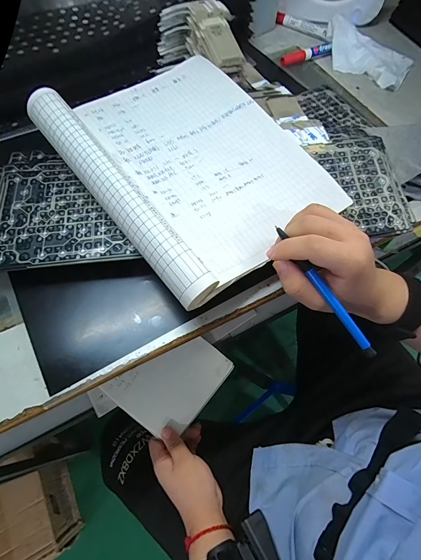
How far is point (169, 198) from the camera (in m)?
0.287
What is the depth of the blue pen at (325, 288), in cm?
25.6
